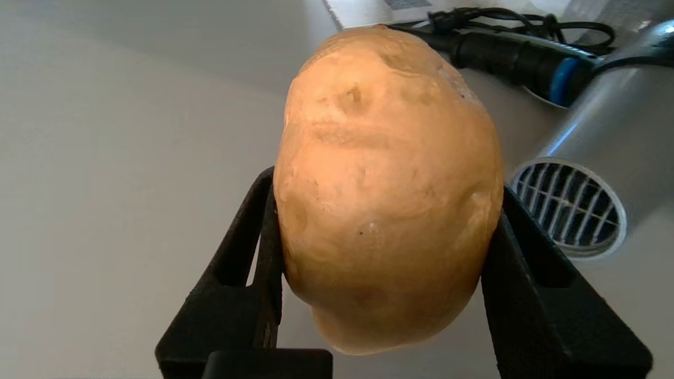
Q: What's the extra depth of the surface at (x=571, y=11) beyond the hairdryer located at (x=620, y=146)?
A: Approximately 141 mm.
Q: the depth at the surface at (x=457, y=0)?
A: I'd estimate 318 mm.
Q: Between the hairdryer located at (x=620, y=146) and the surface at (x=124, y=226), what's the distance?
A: Around 193 mm, point to point.
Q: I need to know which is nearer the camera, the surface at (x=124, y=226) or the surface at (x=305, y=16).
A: The surface at (x=124, y=226) is closer to the camera.
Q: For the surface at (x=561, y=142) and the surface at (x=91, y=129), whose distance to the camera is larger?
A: Looks like the surface at (x=91, y=129).
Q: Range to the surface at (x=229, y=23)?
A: It's roughly 301 mm from the lens.
